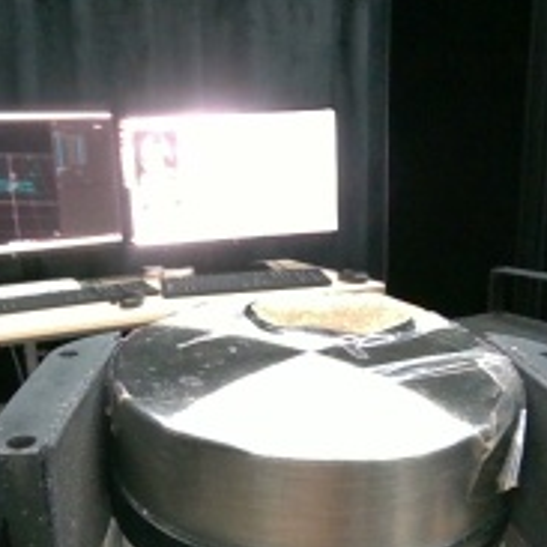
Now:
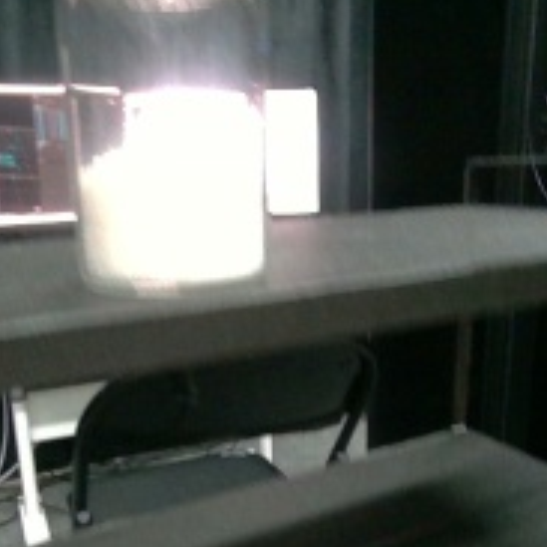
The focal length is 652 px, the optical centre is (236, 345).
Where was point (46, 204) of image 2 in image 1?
[65, 229]
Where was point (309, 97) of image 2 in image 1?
[328, 116]
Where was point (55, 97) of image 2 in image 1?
[74, 122]
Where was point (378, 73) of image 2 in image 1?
[397, 106]
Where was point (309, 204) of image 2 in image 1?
[328, 223]
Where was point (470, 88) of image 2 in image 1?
[492, 117]
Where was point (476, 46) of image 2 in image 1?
[498, 74]
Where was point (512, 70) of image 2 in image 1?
[535, 98]
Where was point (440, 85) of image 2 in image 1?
[461, 115]
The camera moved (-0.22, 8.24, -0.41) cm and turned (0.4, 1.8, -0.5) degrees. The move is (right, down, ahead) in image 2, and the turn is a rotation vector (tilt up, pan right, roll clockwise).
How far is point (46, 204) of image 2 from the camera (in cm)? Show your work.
In image 1: (65, 229)
Lens distortion: small
With the camera's turn undone = (65, 229) rotated by (-0.4, -1.8, 0.5) degrees = (44, 231)
Shift in y = 231 - 204 = 27 px
Pixels from centre = 231 - 345 = -114 px
Depth = (focal length × move down - pixels from centre × move ahead) / shift = (652 × 8.24 - (-114) × (-0.41)) / 27 = (5372.48 - 46.74) / 27 = 5325.74 / 27 = 197.2 cm
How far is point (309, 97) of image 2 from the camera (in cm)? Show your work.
In image 1: (328, 116)
Lens distortion: small
With the camera's turn undone = (328, 116) rotated by (-0.4, -1.8, 0.5) degrees = (309, 123)
Shift in y = 123 - 97 = 26 px
Pixels from centre = 123 - 345 = -222 px
Depth = (focal length × move down - pixels from centre × move ahead) / shift = (652 × 8.24 - (-222) × (-0.41)) / 26 = (5372.48 - 91.02) / 26 = 5281.46 / 26 = 203.1 cm
